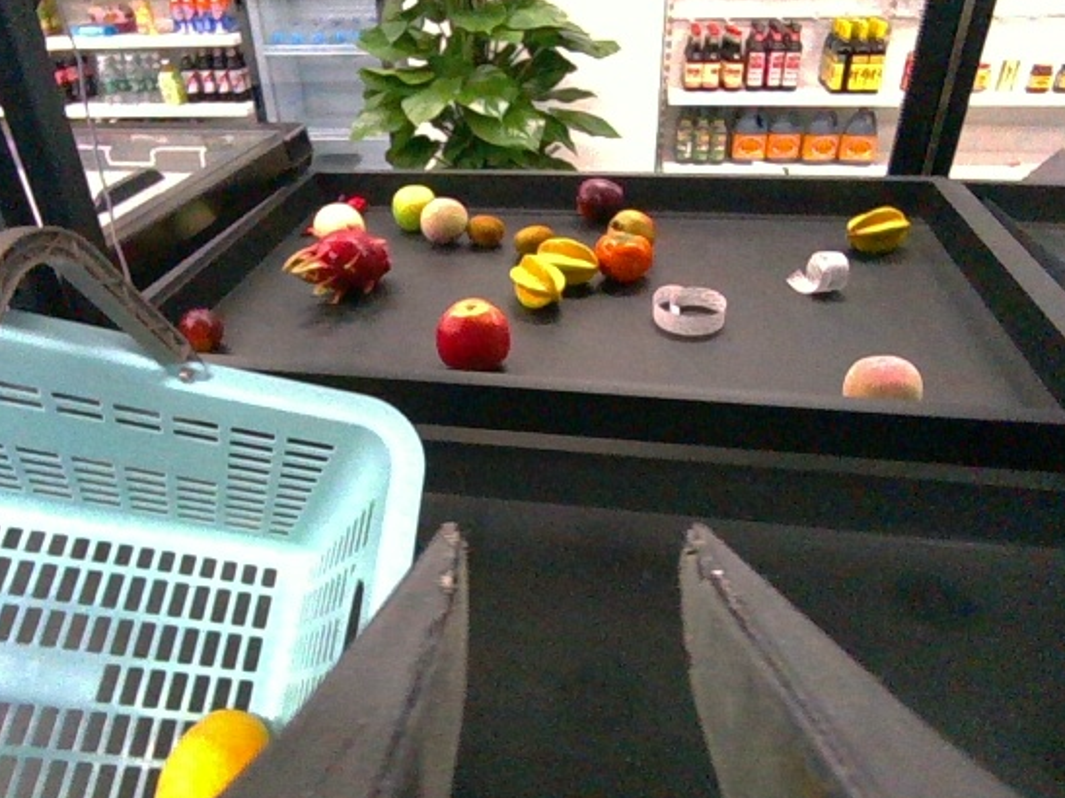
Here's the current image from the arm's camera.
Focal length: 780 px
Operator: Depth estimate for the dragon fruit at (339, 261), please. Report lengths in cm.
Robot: It's 114.1 centimeters away.
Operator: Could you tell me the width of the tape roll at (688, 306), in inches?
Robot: Probably around 3.9 inches.
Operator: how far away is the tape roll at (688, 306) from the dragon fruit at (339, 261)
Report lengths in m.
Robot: About 0.509 meters apart.
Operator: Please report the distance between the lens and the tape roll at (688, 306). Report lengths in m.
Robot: About 1.104 meters.
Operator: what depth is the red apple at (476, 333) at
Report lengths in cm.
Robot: 96.7 centimeters.
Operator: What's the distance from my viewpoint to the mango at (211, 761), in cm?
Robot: Estimated at 42.7 centimeters.
